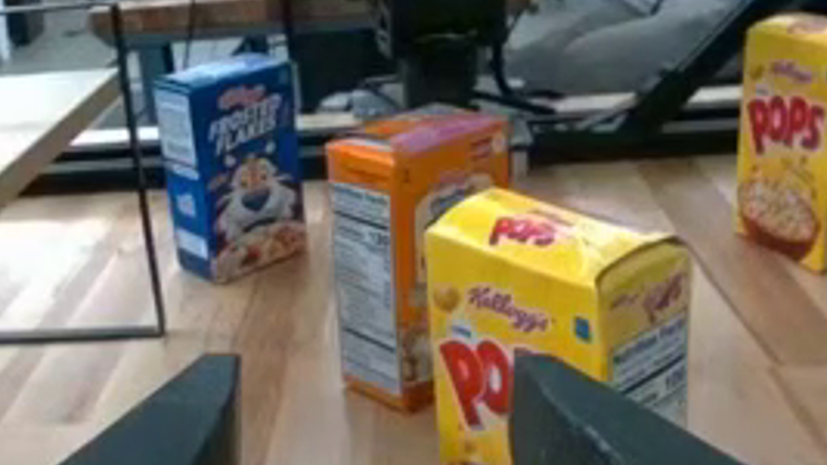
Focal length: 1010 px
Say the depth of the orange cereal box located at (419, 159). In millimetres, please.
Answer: roughly 409 millimetres
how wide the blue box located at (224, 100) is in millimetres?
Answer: roughly 77 millimetres
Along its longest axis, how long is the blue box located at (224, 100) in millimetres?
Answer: roughly 127 millimetres
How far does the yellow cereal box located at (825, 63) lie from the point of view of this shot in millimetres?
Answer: roughly 505 millimetres
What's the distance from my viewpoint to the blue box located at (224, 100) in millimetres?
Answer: roughly 574 millimetres
